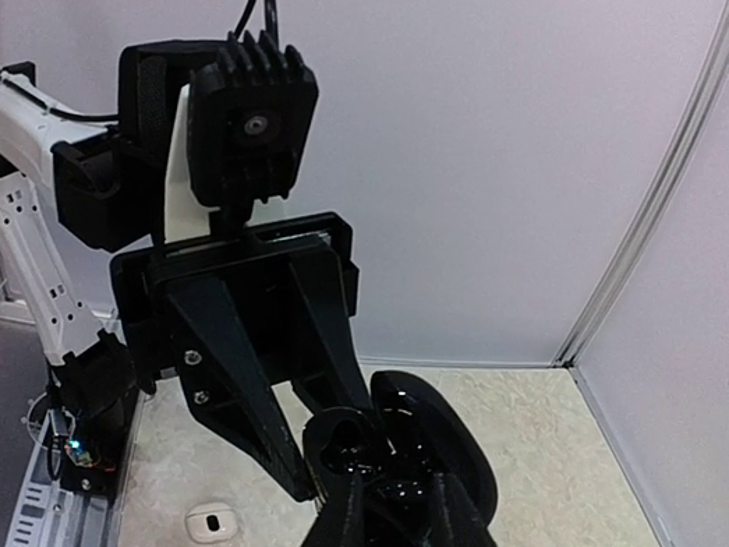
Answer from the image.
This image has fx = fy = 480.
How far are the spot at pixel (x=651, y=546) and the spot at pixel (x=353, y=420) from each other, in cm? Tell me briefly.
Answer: Looks like 66.9 centimeters.
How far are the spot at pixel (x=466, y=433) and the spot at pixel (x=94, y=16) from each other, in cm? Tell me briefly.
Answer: Looks like 57.4 centimeters.
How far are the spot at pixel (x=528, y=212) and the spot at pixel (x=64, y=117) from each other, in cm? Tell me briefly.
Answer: Looks like 60.0 centimeters.
